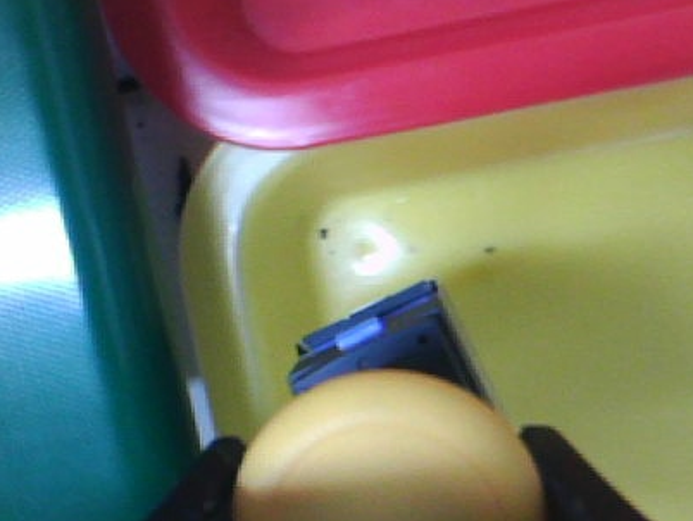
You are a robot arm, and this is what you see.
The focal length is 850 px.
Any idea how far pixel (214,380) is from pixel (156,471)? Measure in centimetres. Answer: 3.9 cm
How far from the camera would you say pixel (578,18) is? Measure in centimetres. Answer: 17.6 cm
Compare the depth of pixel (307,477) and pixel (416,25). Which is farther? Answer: pixel (416,25)
